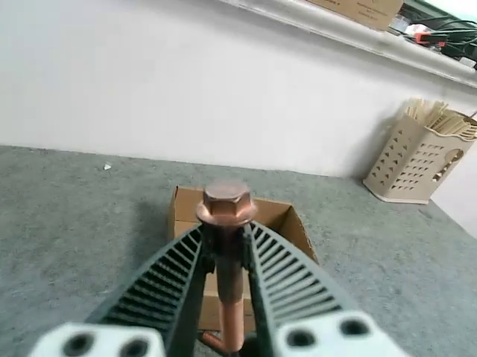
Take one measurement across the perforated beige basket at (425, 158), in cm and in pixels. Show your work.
Real span: about 15.2 cm
Edges: (395, 201), (435, 132)
Span in pixels = sqrt((435 - 395)^2 + (201 - 132)^2) = 80 px
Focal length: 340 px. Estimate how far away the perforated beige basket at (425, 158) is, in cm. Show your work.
Distance from the camera = focal length * real span / span in pixels = 340 * 15.2 / 80 = 64.6 cm
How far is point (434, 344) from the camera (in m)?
0.384
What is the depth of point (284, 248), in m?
0.103
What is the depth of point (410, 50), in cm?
50.5
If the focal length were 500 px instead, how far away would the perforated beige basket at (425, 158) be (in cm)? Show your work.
Distance from the camera = focal length * real span / span in pixels = 500 * 15.2 / 80 = 95.0 cm
